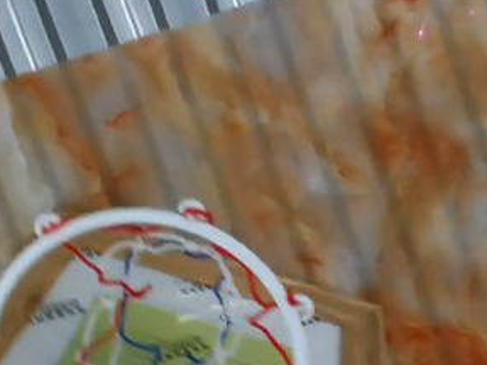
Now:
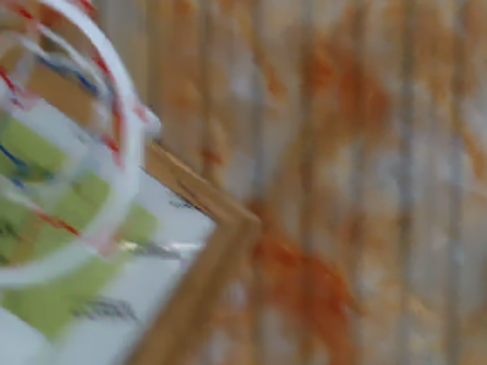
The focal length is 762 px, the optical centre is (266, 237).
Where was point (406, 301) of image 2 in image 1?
out of view
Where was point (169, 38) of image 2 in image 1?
[230, 161]
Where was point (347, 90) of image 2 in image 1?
[421, 151]
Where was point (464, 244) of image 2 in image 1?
out of view
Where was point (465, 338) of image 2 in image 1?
out of view
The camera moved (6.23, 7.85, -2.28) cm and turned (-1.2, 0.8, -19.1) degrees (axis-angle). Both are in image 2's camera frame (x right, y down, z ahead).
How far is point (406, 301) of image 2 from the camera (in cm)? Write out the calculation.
In image 1: out of view, so can't triangulate
Estimated depth ≈ 61.5 cm
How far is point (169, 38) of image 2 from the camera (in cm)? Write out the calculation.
In image 1: (230, 161)
Lens distortion: small
With the camera's turn undone = (230, 161) rotated by (1.2, -0.8, 19.1) degrees = (249, 136)
Parallax in y = 136 - 38 = 98 px
Pixels from centre = 136 - 237 = -101 px
Depth = (focal length × move down - pixels from centre × move ahead) / parallax = (762 × 7.85 - (-101) × (-2.28)) / 98 = (5981.7 - 230.28) / 98 = 5751.42 / 98 = 58.7 cm
